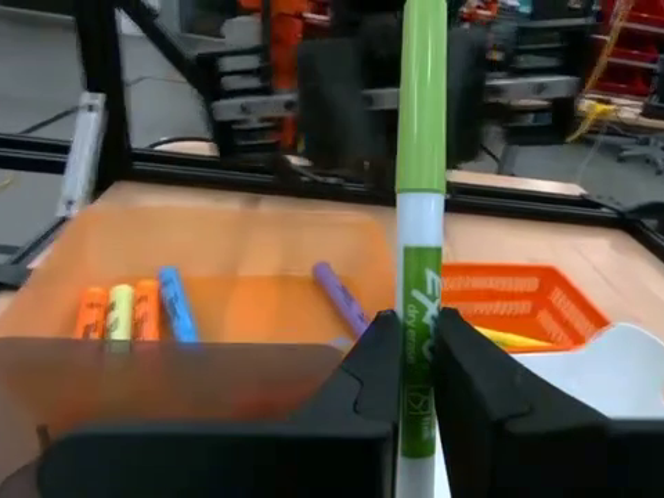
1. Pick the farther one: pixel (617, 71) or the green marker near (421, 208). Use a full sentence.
In this photo, of pixel (617, 71) and the green marker near (421, 208), the more distant one is pixel (617, 71).
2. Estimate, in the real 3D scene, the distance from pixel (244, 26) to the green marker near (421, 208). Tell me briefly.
Straight-line distance, pixel (244, 26) to the green marker near (421, 208): 2510 mm.
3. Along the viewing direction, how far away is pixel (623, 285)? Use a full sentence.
The z-distance from the camera to pixel (623, 285) is 491 mm.
